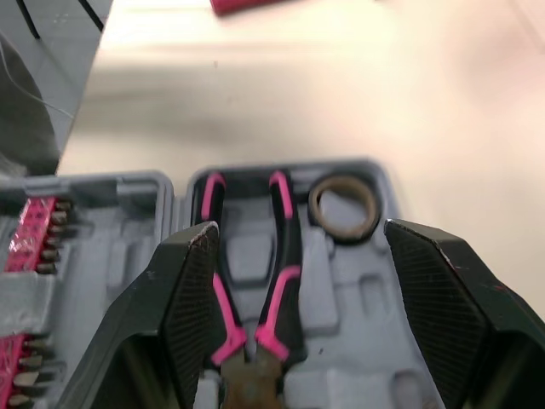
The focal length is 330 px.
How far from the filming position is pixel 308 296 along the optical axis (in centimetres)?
17.6

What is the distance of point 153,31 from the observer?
0.30 metres

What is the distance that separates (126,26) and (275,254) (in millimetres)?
267

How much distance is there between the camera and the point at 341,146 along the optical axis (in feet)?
0.78

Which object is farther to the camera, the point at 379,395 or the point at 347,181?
the point at 347,181

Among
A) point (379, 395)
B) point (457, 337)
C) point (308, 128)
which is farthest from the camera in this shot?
point (308, 128)

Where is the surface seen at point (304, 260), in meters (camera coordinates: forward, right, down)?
(0.186, 0.017, 0.031)

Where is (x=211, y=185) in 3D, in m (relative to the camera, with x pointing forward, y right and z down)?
(0.196, -0.037, -0.011)

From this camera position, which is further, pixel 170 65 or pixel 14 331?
pixel 170 65

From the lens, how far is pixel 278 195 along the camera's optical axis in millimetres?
193

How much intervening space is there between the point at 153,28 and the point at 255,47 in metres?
0.10

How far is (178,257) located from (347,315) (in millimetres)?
126

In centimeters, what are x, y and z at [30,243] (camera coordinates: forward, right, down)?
(18.6, -13.8, 2.2)

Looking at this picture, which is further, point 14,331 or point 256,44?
point 256,44

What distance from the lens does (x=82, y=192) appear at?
0.667 feet

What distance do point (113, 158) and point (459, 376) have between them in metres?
0.24

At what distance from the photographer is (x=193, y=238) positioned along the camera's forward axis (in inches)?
3.23

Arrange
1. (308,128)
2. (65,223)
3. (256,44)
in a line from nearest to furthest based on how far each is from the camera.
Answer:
(65,223) < (308,128) < (256,44)

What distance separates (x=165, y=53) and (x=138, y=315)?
0.28 meters

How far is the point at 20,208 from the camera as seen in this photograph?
20.6 centimetres

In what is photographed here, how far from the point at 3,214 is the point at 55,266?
0.06 m

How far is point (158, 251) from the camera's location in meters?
0.07

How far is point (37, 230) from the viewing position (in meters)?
0.19
